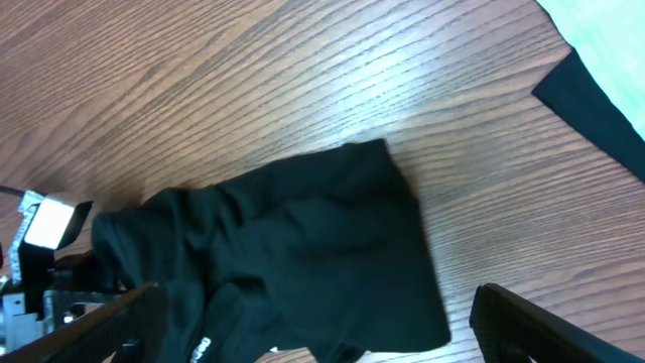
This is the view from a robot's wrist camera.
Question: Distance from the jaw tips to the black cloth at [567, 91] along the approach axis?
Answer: 17 centimeters more.

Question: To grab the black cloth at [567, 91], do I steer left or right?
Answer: Right.

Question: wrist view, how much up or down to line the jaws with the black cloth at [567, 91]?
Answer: That's 3 centimeters up, gripper frame.

